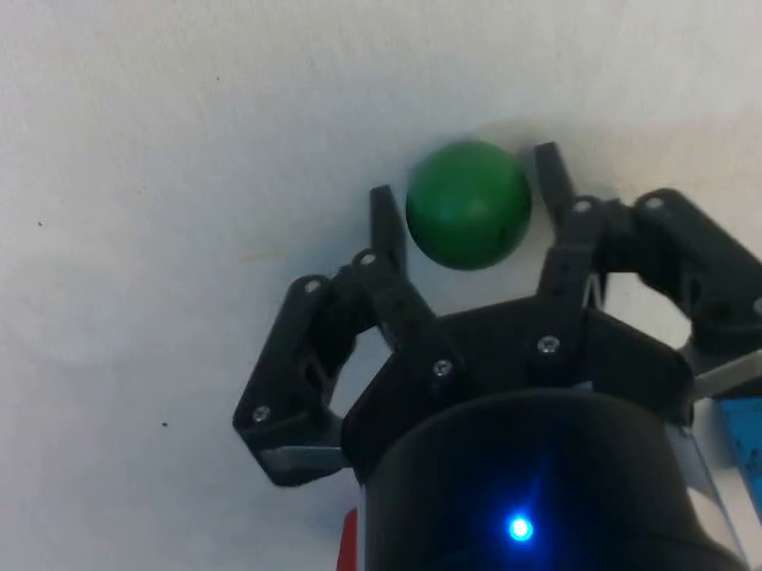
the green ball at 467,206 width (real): 43 mm
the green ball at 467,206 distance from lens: 237 mm
